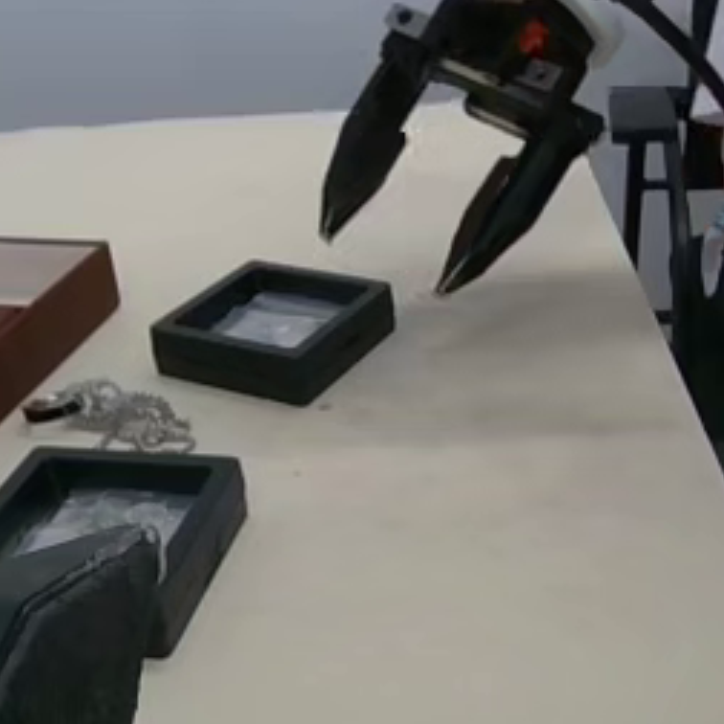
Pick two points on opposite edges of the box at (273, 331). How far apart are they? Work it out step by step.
True size: about 7.8 cm
Opposite edges: (170, 315), (371, 348)
Size in the image = sqrt((371 - 170)^2 + (348 - 315)^2) = 204 px
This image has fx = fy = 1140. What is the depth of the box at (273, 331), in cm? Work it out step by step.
Distance = focal length * true size / size in the image = 1140 * 7.8 / 204 = 43.6 cm
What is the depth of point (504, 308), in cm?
47.0
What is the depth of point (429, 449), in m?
0.381
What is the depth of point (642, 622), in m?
0.302
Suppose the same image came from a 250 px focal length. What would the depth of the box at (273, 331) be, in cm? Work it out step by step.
Distance = focal length * true size / size in the image = 250 * 7.8 / 204 = 9.6 cm
